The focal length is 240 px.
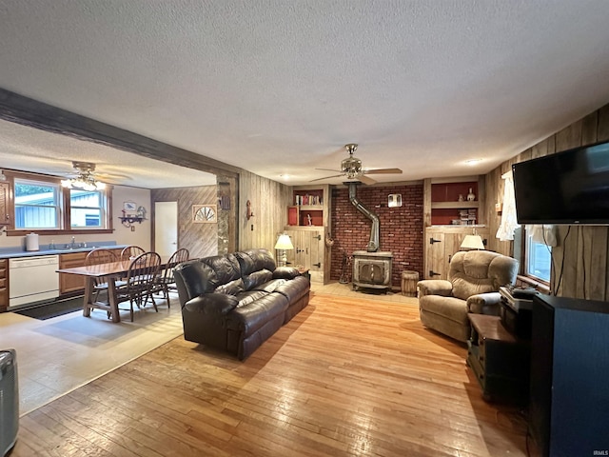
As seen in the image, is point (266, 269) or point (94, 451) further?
point (266, 269)

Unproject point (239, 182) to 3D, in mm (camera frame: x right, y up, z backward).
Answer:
(-1181, 836, -4430)

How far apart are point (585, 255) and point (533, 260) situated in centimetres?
140

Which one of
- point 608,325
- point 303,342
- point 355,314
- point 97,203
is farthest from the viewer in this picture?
point 97,203

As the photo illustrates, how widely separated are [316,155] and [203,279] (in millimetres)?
2226

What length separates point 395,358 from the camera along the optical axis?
2.65 metres

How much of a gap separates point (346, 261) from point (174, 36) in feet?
17.8

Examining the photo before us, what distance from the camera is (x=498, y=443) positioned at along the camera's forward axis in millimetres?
1641

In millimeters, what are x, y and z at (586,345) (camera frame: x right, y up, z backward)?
(1562, -645, -1354)

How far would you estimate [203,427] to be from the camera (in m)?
1.75

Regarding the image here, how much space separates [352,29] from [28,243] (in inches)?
252

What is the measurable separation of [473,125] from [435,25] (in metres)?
1.58

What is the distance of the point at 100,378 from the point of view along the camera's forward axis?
2.28m

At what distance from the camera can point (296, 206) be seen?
6293 millimetres

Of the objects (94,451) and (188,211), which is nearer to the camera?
(94,451)

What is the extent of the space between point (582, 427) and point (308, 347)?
84.3 inches

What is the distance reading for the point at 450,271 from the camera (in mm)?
3752

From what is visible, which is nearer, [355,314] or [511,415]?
[511,415]

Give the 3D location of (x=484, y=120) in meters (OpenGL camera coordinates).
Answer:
(1.64, 0.98, -2.22)

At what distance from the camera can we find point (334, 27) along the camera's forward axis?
44.9 inches

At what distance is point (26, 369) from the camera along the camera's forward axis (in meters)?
2.38

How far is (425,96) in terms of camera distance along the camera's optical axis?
1.79 metres

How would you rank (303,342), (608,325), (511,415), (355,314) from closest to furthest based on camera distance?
(608,325) → (511,415) → (303,342) → (355,314)
